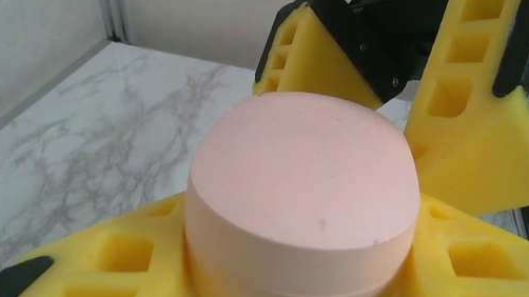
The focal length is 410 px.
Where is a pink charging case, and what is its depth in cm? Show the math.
Position in the image: (302, 197)
Edge pixels: (185, 218), (416, 218)
Size in pixels = 416 − 185 = 231 px
Real size ≈ 3.4 cm
Distance from the camera = focal length × real size ÷ size in pixels = 410 × 3.4 ÷ 231 = 6.0 cm
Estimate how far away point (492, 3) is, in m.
0.099
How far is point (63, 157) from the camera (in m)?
0.543
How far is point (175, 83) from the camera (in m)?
0.695
